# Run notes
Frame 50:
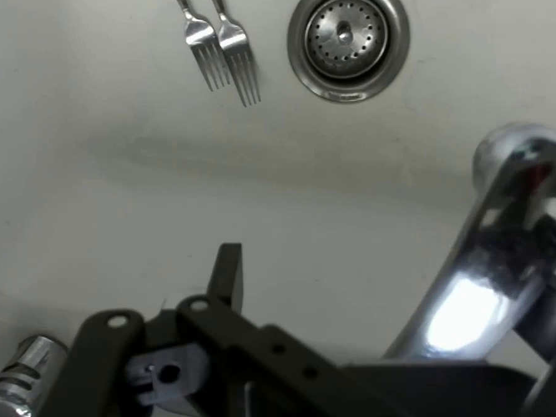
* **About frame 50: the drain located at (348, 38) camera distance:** 17.7 inches
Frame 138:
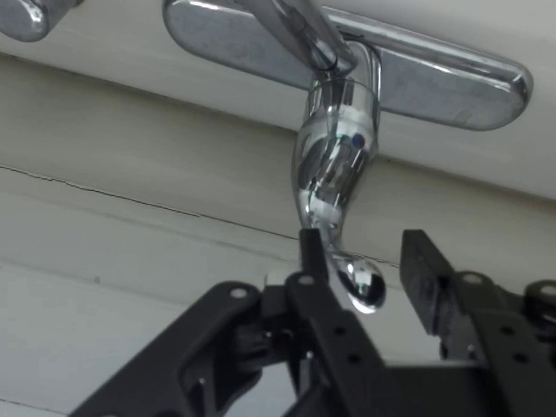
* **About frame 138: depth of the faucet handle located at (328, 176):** 9.5 inches
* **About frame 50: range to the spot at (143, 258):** 15.5 inches
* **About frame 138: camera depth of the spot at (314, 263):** 5.5 inches
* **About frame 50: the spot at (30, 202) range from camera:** 15.7 inches
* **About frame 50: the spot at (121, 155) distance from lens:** 18.7 inches
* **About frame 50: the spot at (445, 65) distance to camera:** 17.4 inches
